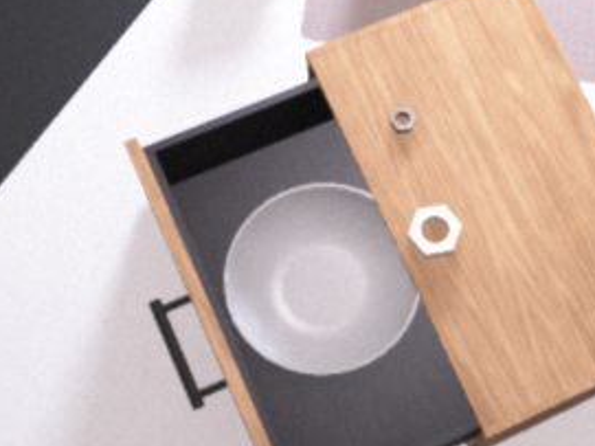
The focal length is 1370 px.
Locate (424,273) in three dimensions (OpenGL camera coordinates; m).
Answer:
(0.106, -0.043, -1.148)

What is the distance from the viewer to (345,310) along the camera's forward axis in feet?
4.21

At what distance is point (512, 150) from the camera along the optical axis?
1173mm

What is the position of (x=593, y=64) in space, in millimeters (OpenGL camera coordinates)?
(296, 159, -1352)

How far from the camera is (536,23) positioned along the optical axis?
1203 mm

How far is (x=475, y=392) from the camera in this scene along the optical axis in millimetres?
1120

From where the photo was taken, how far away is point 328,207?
1293 mm

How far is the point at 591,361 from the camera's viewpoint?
1.12m

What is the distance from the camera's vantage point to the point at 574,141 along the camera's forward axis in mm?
1173

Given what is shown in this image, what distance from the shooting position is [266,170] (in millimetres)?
1325

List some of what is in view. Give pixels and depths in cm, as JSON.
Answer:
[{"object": "nut", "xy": [440, 218], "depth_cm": 114.6}]
